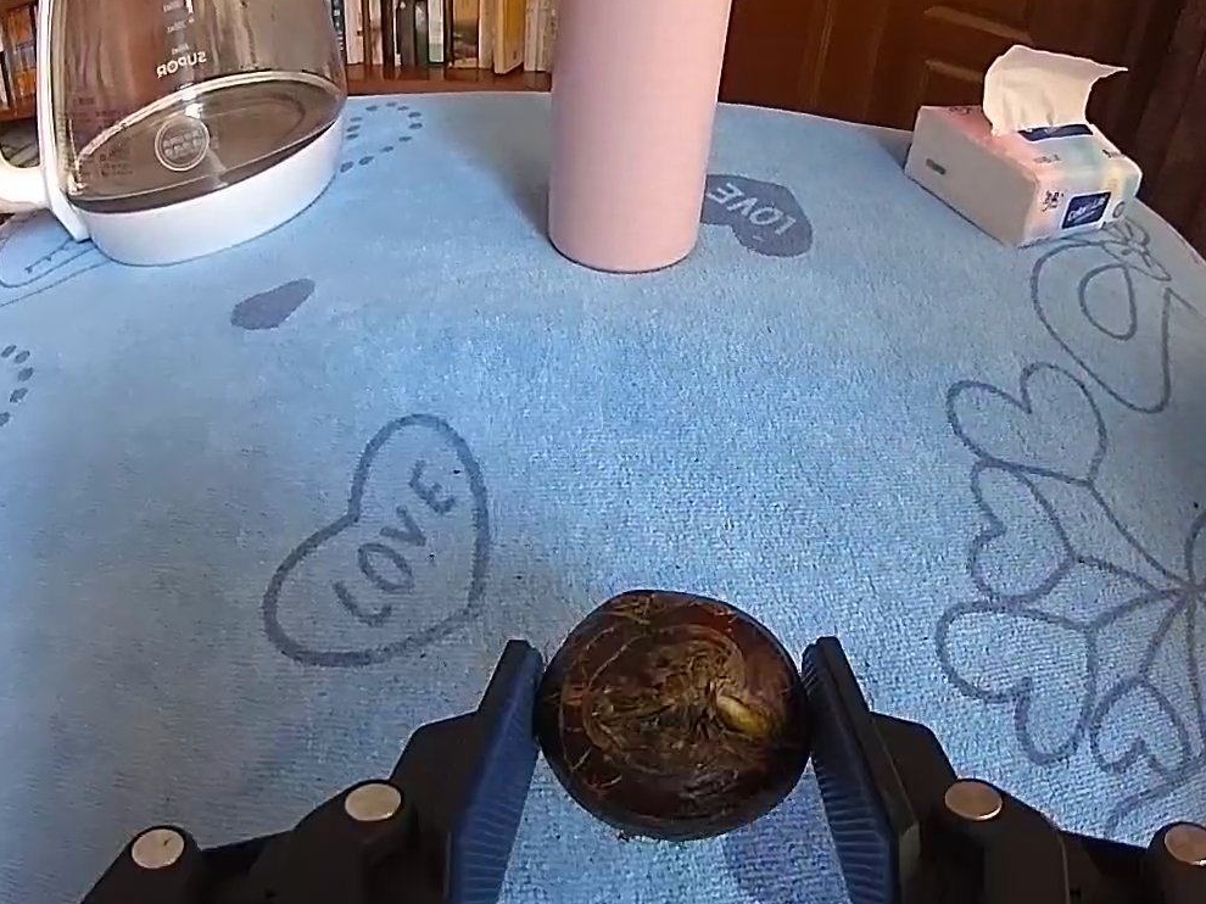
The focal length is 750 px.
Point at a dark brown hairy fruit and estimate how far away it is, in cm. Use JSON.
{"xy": [675, 712], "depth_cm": 10.3}
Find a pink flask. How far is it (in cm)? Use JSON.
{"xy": [645, 60], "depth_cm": 23.4}
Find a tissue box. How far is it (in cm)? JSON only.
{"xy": [1028, 169], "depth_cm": 33.2}
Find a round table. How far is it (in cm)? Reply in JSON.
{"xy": [194, 419], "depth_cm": 20.6}
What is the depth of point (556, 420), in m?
0.227
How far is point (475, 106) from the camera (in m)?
0.393
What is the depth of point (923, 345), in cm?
27.8
